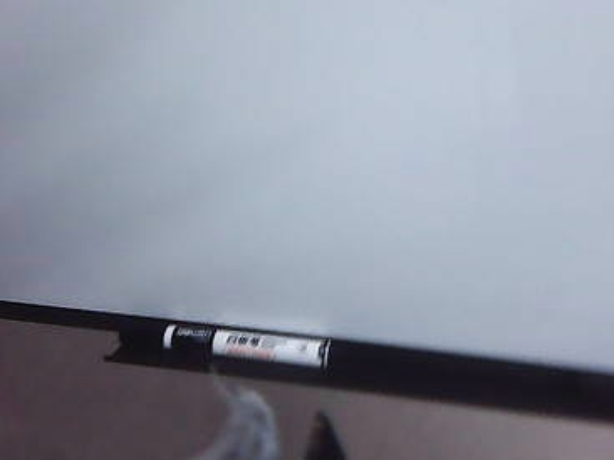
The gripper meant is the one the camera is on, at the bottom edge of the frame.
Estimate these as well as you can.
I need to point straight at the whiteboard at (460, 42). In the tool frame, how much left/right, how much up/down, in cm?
right 5.7; down 6.8

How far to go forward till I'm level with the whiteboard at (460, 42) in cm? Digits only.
30.2

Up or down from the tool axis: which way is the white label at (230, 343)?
down

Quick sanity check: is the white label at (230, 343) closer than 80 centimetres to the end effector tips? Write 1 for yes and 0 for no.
1

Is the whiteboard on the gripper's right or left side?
right

